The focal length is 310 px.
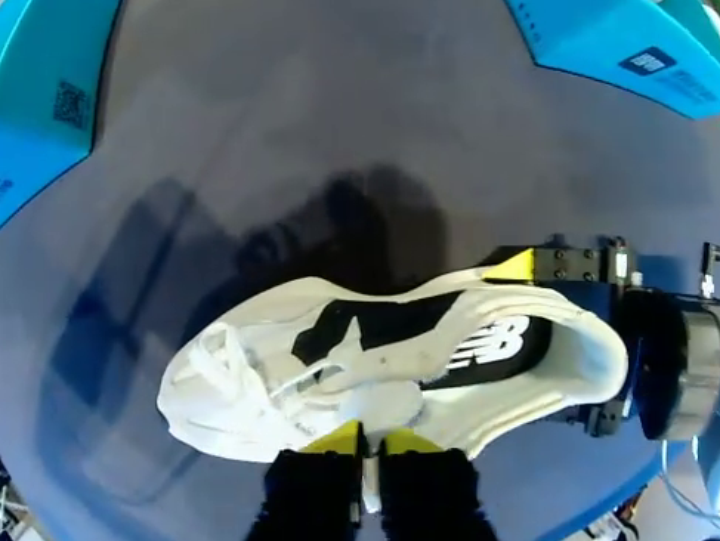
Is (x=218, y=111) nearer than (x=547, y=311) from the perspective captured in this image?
No

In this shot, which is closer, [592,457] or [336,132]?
[336,132]

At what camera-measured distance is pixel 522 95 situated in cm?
21.2

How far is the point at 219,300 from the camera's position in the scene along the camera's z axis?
0.698 feet

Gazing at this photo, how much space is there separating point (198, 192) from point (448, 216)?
0.603 feet

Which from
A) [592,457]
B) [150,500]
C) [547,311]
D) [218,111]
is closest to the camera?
[547,311]

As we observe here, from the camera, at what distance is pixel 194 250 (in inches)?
8.20

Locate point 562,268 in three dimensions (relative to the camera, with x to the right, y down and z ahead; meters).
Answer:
(0.124, -0.004, 0.163)

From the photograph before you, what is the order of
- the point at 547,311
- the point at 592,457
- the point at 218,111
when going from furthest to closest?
the point at 592,457
the point at 218,111
the point at 547,311

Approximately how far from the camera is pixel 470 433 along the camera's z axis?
139 mm

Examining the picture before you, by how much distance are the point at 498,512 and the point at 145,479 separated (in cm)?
40.1

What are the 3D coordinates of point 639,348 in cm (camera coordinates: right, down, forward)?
(16.9, 4.2, 12.8)

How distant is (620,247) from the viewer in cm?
14.0

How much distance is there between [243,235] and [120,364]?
16.9cm

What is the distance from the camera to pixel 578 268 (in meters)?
0.158

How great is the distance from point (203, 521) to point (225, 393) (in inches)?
9.29

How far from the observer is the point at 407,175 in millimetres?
213

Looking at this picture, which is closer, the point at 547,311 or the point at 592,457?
the point at 547,311

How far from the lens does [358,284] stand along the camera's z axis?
21.8 cm

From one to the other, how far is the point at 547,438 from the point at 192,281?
358 mm

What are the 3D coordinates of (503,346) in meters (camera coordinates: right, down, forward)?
(0.096, 0.050, 0.189)

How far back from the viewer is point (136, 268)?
20.6cm

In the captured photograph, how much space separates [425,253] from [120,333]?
26.2 cm
